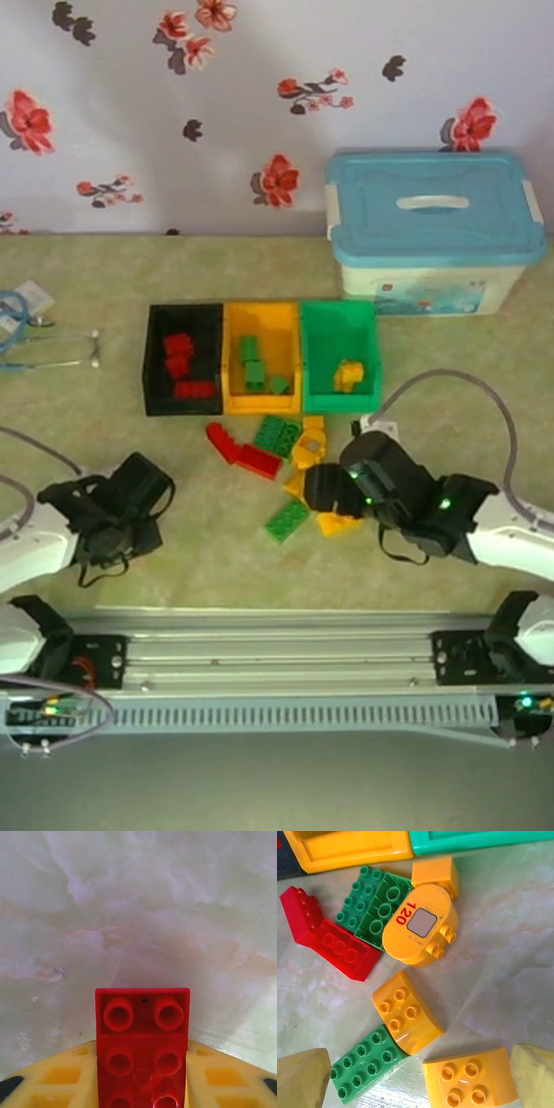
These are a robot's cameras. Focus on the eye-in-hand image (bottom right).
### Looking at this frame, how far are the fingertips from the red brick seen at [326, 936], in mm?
That's about 162mm.

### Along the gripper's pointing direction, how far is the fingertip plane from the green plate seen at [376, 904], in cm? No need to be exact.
14cm or so.

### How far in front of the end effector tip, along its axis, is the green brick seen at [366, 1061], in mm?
The green brick seen at [366, 1061]: 60mm.

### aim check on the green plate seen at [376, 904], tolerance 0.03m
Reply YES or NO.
NO

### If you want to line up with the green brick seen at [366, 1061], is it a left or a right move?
Hmm, left.

